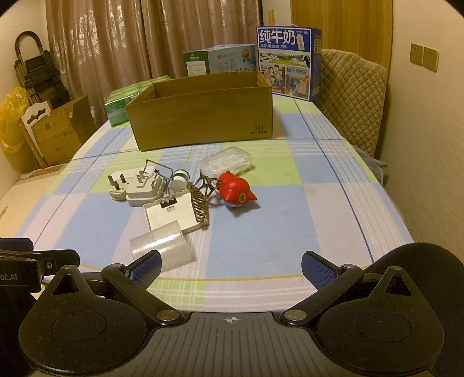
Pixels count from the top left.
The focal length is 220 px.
Prompt: Between the red bird toy and the brown cardboard box seen at <229, 106>, which is wider in real life?
Response: The brown cardboard box

Prompt: Tell me the move, in the camera's own directions (left/right, up/down, forward/back), that brings the brown cardboard box seen at <229, 106> to where the red bird toy seen at <235, 192> is. Use millimetres.
Response: 11 millimetres to the right, 193 millimetres down, 131 millimetres back

